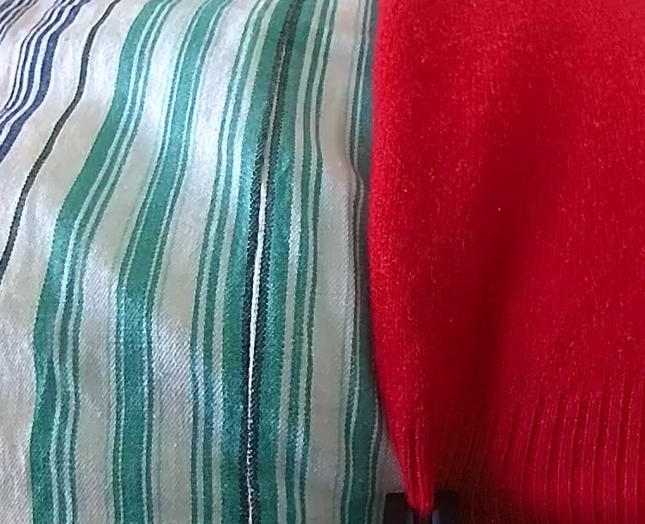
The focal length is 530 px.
Question: Which object lies further away from the lens, the spot at 528,147 or the spot at 460,424?
Answer: the spot at 528,147

Question: From the viewpoint of this shot, is the bed cover @ 75,251 under 90 mm away? Return a boolean.
Answer: false

Question: depth of the spot at 58,221
Answer: approx. 121 mm

